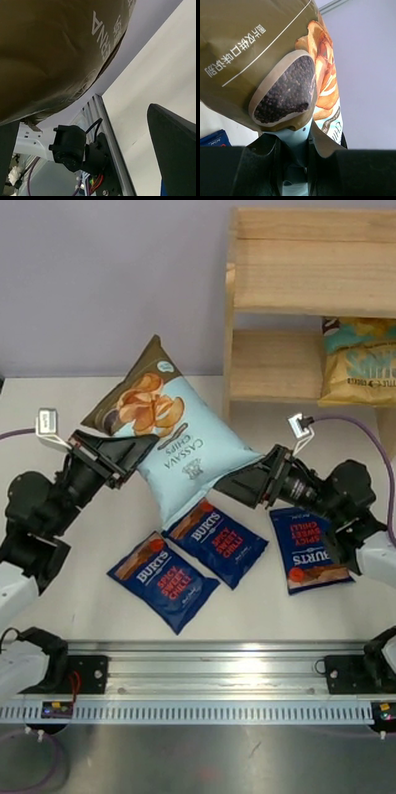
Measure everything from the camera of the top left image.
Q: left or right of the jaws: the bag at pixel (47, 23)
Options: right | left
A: left
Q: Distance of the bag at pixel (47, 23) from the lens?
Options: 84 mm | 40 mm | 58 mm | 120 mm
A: 84 mm
